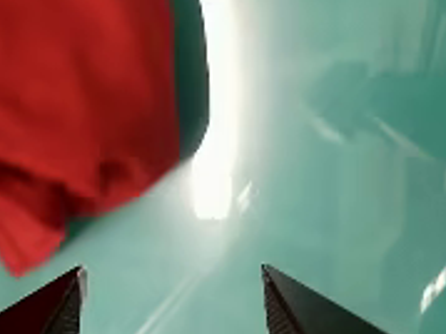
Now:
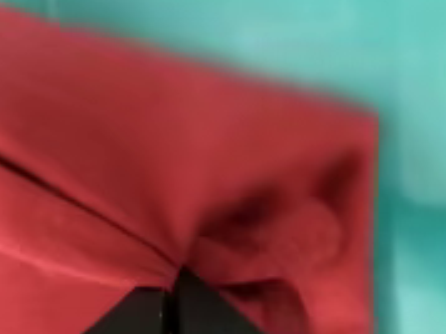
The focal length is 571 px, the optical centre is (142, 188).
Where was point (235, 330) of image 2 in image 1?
on the gripper
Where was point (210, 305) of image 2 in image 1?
on the gripper
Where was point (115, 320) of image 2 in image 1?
on the gripper
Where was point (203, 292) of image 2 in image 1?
on the gripper
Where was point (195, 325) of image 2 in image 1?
on the gripper
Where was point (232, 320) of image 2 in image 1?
on the gripper
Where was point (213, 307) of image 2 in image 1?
on the gripper
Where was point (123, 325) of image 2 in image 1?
on the gripper
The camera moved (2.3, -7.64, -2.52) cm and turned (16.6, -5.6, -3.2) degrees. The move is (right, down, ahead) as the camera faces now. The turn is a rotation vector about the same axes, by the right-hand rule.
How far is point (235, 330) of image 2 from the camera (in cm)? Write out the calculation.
In image 1: it moves with the camera, so can't triangulate
Estimated depth ≈ 12.1 cm
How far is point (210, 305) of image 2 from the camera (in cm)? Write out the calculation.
In image 1: it moves with the camera, so can't triangulate
Estimated depth ≈ 13.5 cm
